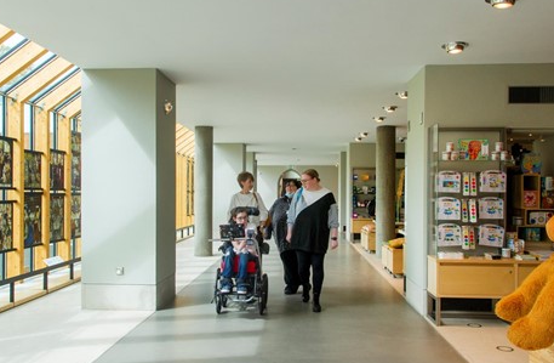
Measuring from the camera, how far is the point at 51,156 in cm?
857

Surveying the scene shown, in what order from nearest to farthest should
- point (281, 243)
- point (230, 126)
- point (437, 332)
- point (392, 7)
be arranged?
point (392, 7), point (437, 332), point (281, 243), point (230, 126)

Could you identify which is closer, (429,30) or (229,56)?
(429,30)

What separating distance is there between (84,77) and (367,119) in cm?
605

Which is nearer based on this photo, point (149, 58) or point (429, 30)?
point (429, 30)

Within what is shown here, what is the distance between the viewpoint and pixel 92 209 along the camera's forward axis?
6.45 meters

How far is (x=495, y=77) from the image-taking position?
614cm

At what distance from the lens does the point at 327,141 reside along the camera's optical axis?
15340mm

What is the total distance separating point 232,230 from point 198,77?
2105 mm

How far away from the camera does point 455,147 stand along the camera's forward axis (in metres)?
6.01

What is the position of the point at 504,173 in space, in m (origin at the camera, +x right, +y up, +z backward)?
(2.43, 0.09, -5.85)

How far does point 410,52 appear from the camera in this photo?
574 cm

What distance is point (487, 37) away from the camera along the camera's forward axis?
5.16 m

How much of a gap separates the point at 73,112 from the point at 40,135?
1073 millimetres

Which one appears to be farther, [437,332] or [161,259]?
[161,259]

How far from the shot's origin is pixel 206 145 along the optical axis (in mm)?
12057

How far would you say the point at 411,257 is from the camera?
677 centimetres

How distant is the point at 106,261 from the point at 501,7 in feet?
16.1

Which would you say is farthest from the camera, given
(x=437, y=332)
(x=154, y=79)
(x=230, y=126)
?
(x=230, y=126)

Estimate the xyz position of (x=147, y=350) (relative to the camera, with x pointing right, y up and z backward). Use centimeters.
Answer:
(-114, -149, -471)

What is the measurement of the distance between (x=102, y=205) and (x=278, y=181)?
25.7 meters

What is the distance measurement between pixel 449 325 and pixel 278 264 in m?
5.37

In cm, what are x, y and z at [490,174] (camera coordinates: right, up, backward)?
(227, 8, -583)
